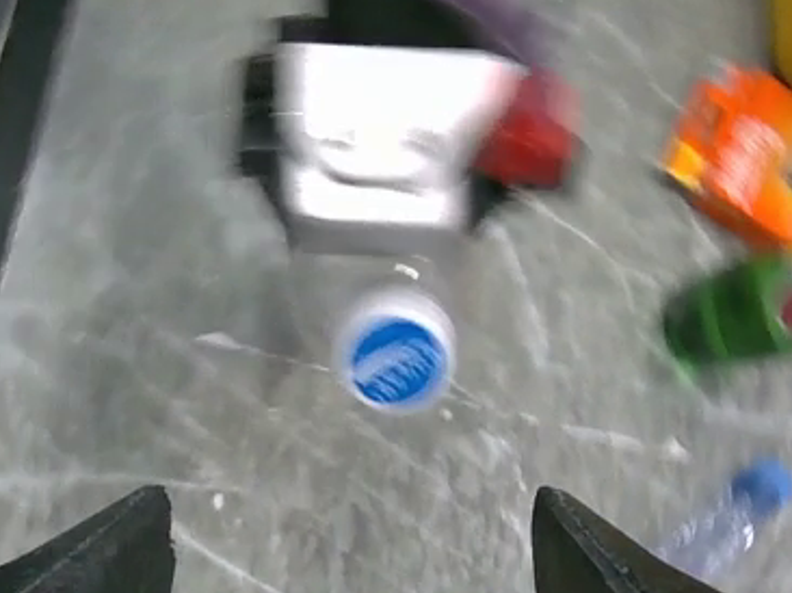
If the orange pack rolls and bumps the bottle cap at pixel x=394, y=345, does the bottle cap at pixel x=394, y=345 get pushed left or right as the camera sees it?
Left.

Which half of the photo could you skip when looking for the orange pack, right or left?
Left.

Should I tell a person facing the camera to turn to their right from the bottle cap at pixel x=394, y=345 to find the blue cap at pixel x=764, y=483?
No.

